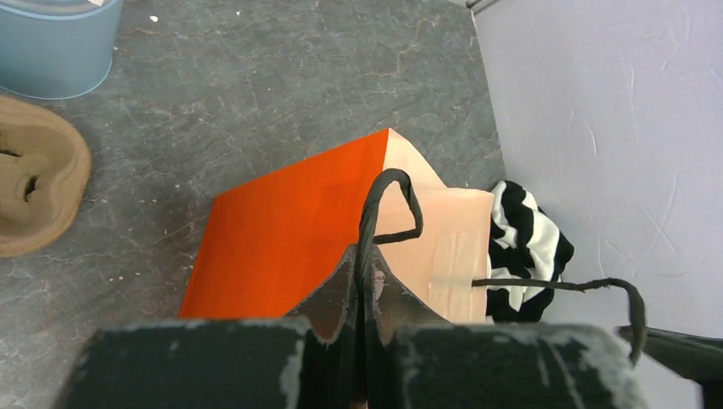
Operator: The point at (564, 212) and the point at (447, 271): which one is nearer to the camera?
A: the point at (447, 271) B: the point at (564, 212)
Robot: A
Operator: The point at (109, 120) and the point at (27, 192): which one is nearer to the camera?
A: the point at (109, 120) B: the point at (27, 192)
Robot: B
Operator: The point at (451, 302) and the point at (512, 212): which one is nearer to the camera?
A: the point at (512, 212) B: the point at (451, 302)
Robot: B
Operator: Say the depth of the point at (645, 345).
A: 224 mm B: 461 mm C: 108 mm
Robot: A
Operator: If you measured straight from the point at (27, 192) to the point at (564, 212) with a ruler, what would you get?
A: 811 mm B: 1549 mm
Robot: A
Operator: How far is the point at (512, 212) from the point at (447, 271)?
A: 765 mm B: 476 mm
Robot: B
